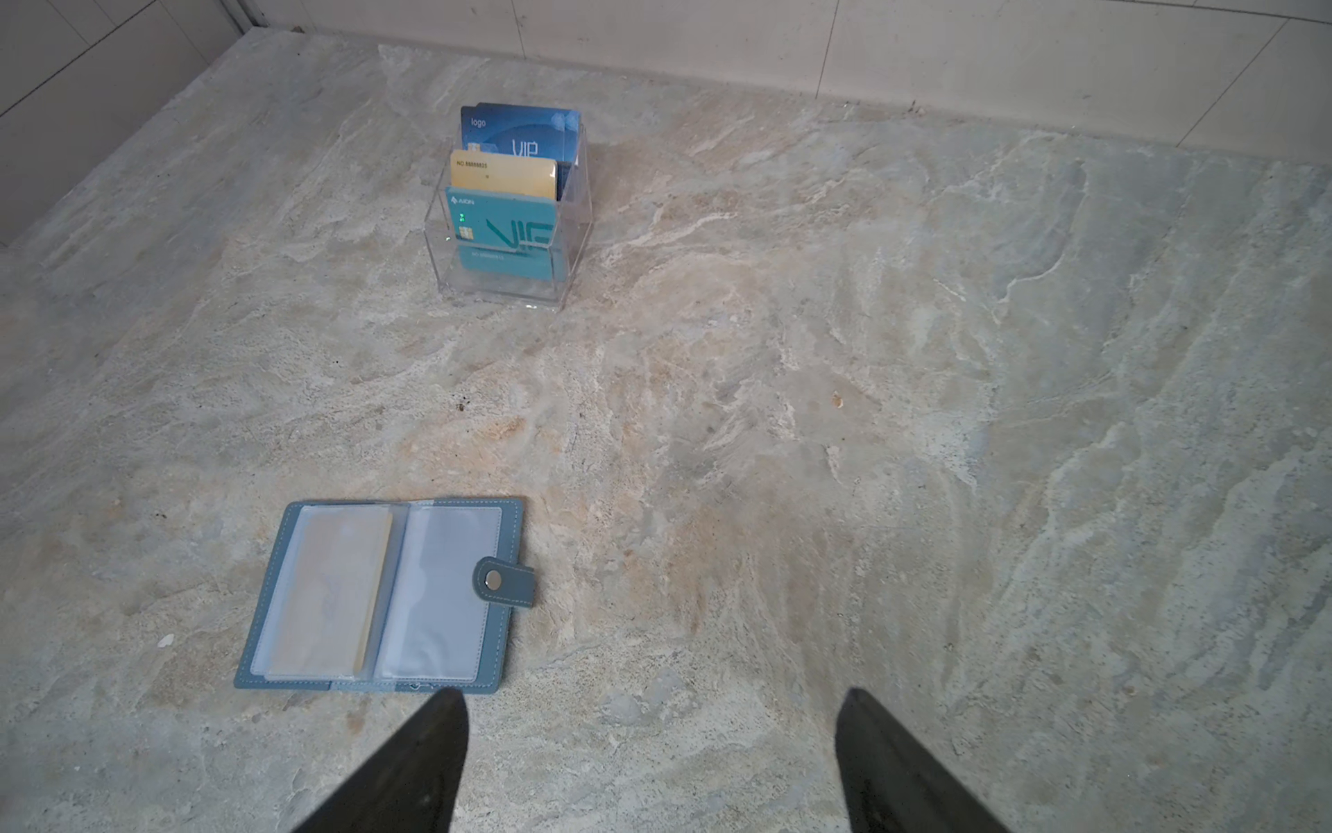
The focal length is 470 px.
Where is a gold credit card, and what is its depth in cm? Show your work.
Location: (483, 171)
Endpoints: (450, 166), (555, 180)
Size in the image = √((555 − 450)² + (180 − 166)²) = 106 px
Real size ≈ 8.5 cm
Depth = focal length × real size ÷ size in the image = 470 × 8.5 ÷ 106 = 37.7 cm
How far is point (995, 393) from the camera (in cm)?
31.2
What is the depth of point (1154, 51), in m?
0.372
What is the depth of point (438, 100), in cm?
49.7
